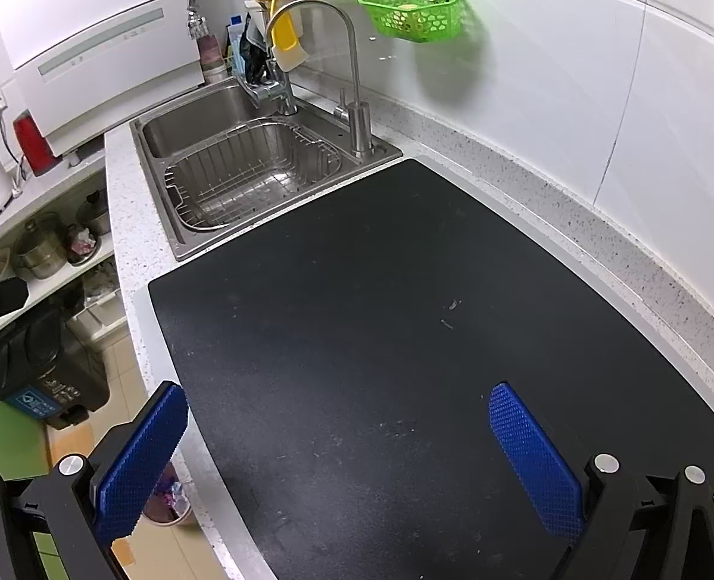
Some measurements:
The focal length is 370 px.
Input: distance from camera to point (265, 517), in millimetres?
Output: That's 258 millimetres.
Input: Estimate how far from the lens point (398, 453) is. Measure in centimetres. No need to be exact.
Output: The depth is 29 centimetres.
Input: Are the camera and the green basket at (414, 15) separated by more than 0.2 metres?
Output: yes
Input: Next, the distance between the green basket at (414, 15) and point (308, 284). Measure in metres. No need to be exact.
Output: About 0.36 metres.
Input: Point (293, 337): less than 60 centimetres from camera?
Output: yes
